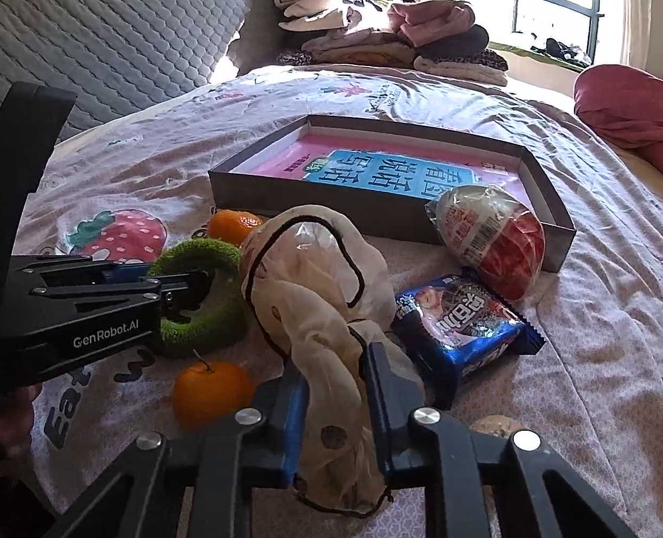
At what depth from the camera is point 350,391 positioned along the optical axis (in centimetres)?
10.0

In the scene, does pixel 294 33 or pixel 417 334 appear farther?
pixel 294 33

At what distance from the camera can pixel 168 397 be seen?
0.459ft

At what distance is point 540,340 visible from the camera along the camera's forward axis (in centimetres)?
14.0

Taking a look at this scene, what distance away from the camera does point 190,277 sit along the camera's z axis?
0.627 ft

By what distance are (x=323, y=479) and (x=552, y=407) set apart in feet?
0.387

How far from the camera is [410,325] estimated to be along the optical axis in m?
0.149

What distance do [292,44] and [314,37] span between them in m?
0.115

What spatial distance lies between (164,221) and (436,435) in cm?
27.3

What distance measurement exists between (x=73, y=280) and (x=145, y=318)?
0.081 meters

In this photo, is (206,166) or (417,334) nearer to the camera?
(417,334)

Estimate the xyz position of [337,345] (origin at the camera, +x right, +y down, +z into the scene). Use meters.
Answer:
(0.002, 0.025, 0.107)

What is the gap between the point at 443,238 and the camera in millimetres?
194

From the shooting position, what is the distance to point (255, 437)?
7.1 centimetres

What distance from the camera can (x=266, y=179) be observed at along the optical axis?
249 mm

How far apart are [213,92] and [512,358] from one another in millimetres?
845

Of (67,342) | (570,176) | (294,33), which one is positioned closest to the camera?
(67,342)

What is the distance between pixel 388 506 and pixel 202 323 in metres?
0.124

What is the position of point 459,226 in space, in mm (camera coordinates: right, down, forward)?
(73, -24, 177)

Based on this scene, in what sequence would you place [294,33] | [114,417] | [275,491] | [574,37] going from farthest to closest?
[574,37] → [294,33] → [114,417] → [275,491]

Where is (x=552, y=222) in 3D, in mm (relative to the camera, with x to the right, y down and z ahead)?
(190, -40, 237)

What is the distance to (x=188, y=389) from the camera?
11.9 cm

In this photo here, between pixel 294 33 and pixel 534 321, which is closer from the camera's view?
pixel 534 321
